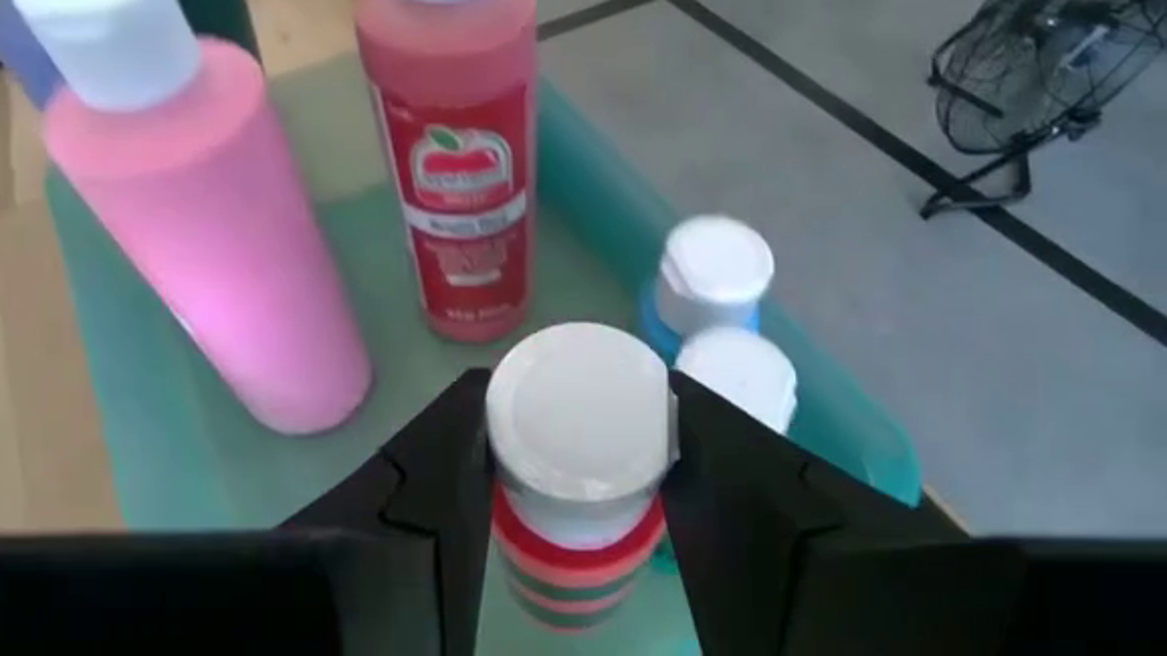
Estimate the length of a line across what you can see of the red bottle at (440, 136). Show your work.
Actual size ≈ 4.3 cm
Opposite edges: (384, 136), (534, 136)
Apparent size = 534 - 384 = 150 px
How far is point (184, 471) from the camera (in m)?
0.24
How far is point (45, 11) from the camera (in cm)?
12.4
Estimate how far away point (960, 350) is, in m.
1.21
